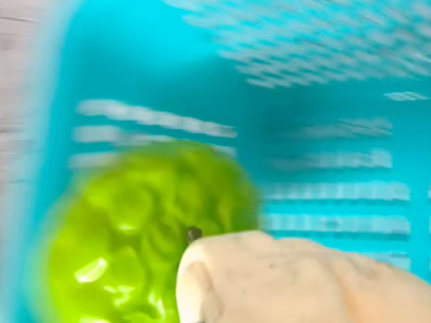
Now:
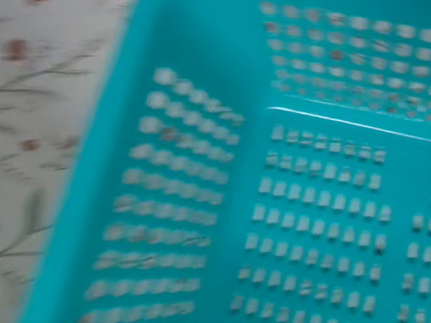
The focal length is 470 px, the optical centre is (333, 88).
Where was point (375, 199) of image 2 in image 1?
[385, 177]
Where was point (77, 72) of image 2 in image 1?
hidden
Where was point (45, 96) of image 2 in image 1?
hidden
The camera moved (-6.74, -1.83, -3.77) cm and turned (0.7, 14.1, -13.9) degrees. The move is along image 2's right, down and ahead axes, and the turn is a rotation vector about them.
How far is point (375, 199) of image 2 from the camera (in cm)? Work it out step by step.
In image 1: (385, 177)
Lens distortion: small, but non-square pixels can throw off triangulation
Depth ≈ 27.0 cm
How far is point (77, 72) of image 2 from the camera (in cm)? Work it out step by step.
In image 1: hidden, so can't triangulate
Depth ≈ 31.3 cm
